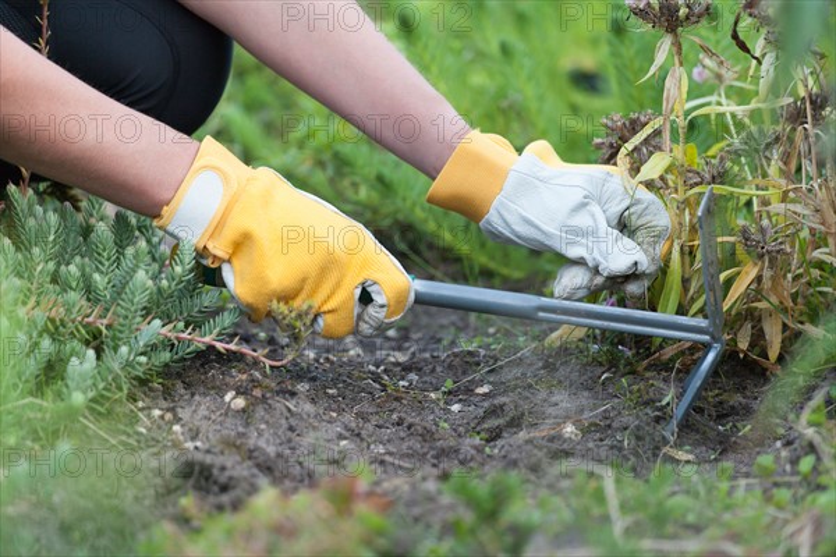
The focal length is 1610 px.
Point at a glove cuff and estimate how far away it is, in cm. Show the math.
Pixel: (202, 195)
Edges: (177, 238), (227, 151)
Apparent span = sqrt((227 - 177)**2 + (238 - 151)**2) = 100 px
Real span ~ 7.7 cm
Distance = focal length * real span / apparent span = 1610 * 7.7 / 100 = 124.0 cm
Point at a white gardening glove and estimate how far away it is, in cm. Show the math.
Pixel: (548, 209)
Edges: (447, 162), (656, 256)
Apparent span = sqrt((656 - 447)**2 + (256 - 162)**2) = 229 px
Real span ~ 18.6 cm
Distance = focal length * real span / apparent span = 1610 * 18.6 / 229 = 130.8 cm
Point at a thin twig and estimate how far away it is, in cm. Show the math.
Pixel: (227, 347)
Edges: (159, 330), (291, 361)
Apparent span = sqrt((291 - 159)**2 + (361 - 330)**2) = 136 px
Real span ~ 10.4 cm
Distance = focal length * real span / apparent span = 1610 * 10.4 / 136 = 123.1 cm
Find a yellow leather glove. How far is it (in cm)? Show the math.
Pixel: (286, 247)
Edges: (180, 185), (403, 314)
Apparent span = sqrt((403 - 180)**2 + (314 - 185)**2) = 258 px
Real span ~ 19.6 cm
Distance = focal length * real span / apparent span = 1610 * 19.6 / 258 = 122.3 cm
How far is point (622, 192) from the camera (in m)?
1.294
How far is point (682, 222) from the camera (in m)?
1.282
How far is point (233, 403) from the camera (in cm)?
121.7
